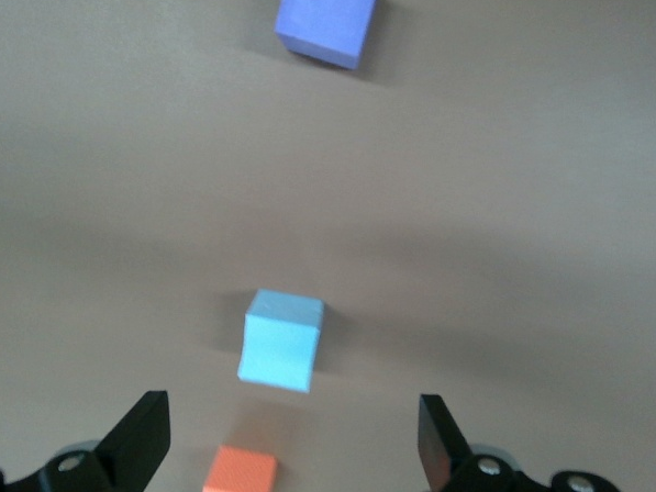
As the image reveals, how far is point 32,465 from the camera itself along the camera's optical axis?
454 mm

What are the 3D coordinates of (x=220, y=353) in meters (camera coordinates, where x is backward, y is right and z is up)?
(-0.415, -0.106, -0.105)

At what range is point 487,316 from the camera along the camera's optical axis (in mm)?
397

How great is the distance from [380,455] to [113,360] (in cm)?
28.9

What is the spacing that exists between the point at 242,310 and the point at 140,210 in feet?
0.427

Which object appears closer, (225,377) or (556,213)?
(556,213)

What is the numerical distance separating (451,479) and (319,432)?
0.360 meters

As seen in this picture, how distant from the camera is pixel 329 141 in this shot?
362mm

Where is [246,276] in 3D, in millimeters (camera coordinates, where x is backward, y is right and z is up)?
(-395, -76, -28)

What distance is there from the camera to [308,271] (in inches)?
15.42

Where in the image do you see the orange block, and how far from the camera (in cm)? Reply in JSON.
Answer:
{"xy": [238, 481], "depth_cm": 41.1}

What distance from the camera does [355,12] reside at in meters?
0.283

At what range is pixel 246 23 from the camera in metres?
0.340

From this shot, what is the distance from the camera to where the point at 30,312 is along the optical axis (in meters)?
0.409

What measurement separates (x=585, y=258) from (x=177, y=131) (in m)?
0.377

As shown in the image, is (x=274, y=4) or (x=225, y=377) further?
(x=225, y=377)

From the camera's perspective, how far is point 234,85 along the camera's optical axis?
0.352 m

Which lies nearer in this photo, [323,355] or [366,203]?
[366,203]
